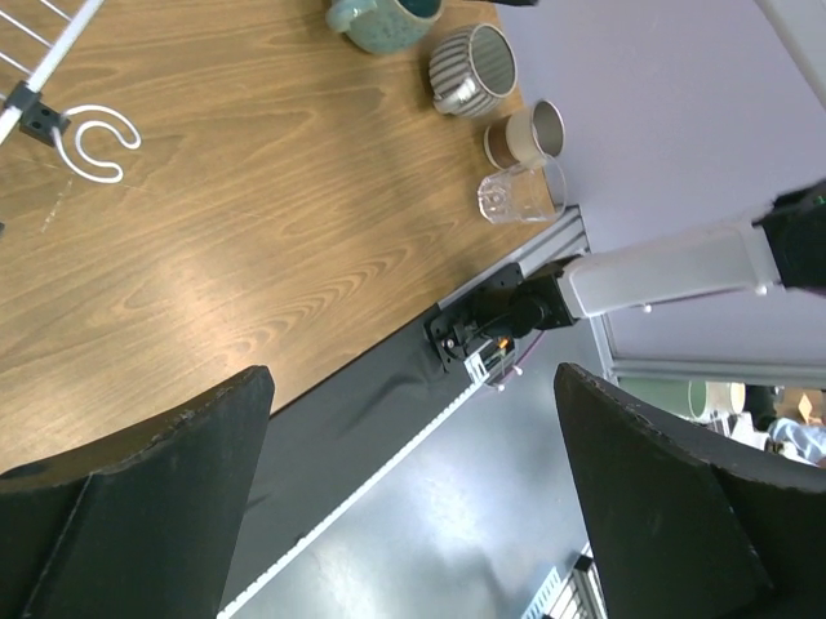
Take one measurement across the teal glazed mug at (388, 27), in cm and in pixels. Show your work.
Real span ~ 10.4 cm
Opposite edges: (329, 27), (431, 27)
Apparent span = 431 - 329 = 102 px
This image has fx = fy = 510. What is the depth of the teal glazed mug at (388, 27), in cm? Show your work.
Depth = focal length * real span / apparent span = 510 * 10.4 / 102 = 52.0 cm
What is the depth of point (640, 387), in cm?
90.9
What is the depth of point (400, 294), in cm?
58.2
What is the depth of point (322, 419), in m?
0.502
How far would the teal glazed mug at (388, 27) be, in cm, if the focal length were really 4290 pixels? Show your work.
Depth = focal length * real span / apparent span = 4290 * 10.4 / 102 = 437.4 cm
